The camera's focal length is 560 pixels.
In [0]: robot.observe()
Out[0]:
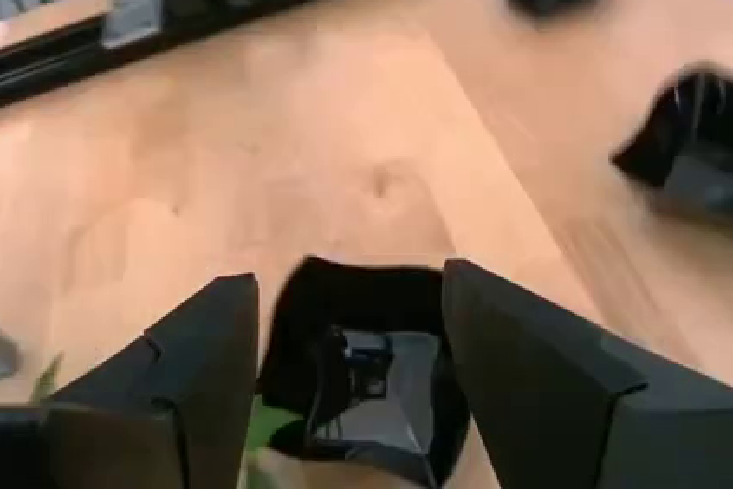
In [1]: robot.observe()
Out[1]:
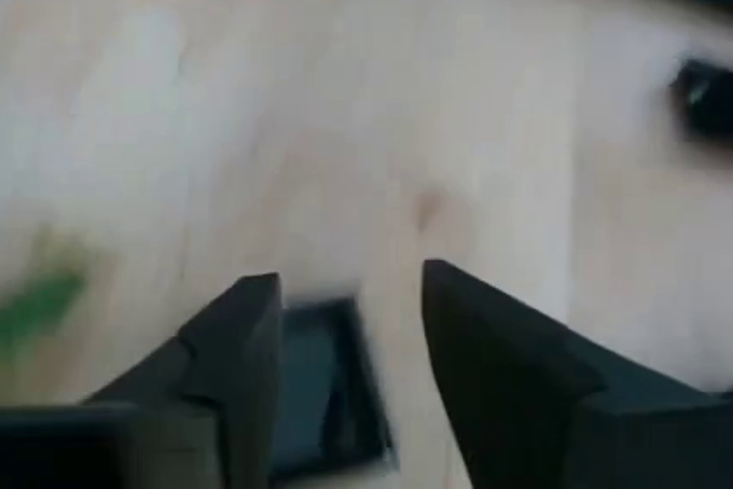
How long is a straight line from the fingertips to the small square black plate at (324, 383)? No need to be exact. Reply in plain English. Looks like 0.11 meters.
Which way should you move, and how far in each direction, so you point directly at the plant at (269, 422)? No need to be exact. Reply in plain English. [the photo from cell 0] I'd say 0.02 meters to the left and 0.13 meters down.
